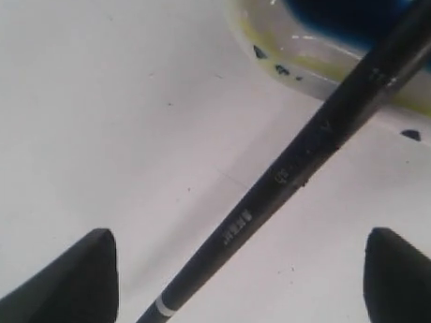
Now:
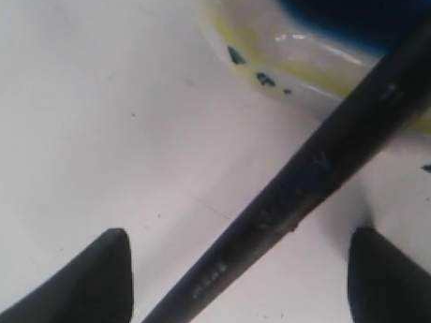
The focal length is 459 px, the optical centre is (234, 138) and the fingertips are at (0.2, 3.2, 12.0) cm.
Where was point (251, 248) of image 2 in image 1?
[272, 199]
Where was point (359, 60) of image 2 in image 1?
[352, 53]
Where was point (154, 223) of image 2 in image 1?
[184, 196]
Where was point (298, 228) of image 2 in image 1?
[308, 184]
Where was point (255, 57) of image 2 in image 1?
[274, 53]
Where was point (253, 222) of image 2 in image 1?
[273, 178]
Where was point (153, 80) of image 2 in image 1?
[186, 75]
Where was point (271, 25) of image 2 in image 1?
[287, 29]
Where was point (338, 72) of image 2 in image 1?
[337, 63]
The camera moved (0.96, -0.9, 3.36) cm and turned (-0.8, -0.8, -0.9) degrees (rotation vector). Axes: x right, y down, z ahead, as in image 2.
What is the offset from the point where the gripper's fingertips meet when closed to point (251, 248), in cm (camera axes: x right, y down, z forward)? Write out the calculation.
In image 1: (272, 199)
Lens distortion: small
Corrected for the turn = (272, 199) rotated by (0.8, 0.8, 0.9) degrees = (277, 193)
Disparity in y = 193 - 248 = -55 px
Pixels from centre = 193 - 138 = 55 px
Depth = (focal length * move down - pixels from centre * move ahead) / disparity = (459 * (-0.9) - 55 * 3.36) / (-55) = (-413.1 - 184.8) / (-55) = -597.9 / (-55) = 10.9 cm
Right of the camera = (x - centre x) * depth / focal length = (251 - 234) * 10.9 / 459 = 0.4 cm
Down from the camera = (y - centre y) * depth / focal length = (248 - 138) * 10.9 / 459 = 2.6 cm
From the fingertips = (right, down, depth) - fingertips = (0.4, 2.6, 10.9) - (0.2, 3.2, 12.0) = (0.2, -0.6, -1.1) cm
Between the fingers? yes
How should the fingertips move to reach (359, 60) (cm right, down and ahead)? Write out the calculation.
In image 1: (352, 53)
Lens distortion: small
Corrected for the turn = (352, 53) rotated by (0.8, 0.8, 0.9) degrees = (361, 48)
Disparity in y = 48 - 60 = -12 px
Pixels from centre = 48 - 138 = -90 px
Depth = (focal length * move down - pixels from centre * move ahead) / disparity = (459 * (-0.9) - (-90) * 3.36) / (-12) = (-413.1 - (-302.4)) / (-12) = -110.7 / (-12) = 9.2 cm
Right of the camera = (x - centre x) * depth / focal length = (359 - 234) * 9.2 / 459 = 2.5 cm
Down from the camera = (y - centre y) * depth / focal length = (60 - 138) * 9.2 / 459 = -1.6 cm
From the fingertips = (right, down, depth) - fingertips = (2.5, -1.6, 9.2) - (0.2, 3.2, 12.0) = (2.3, -4.8, -2.8) cm
Between the fingers? no
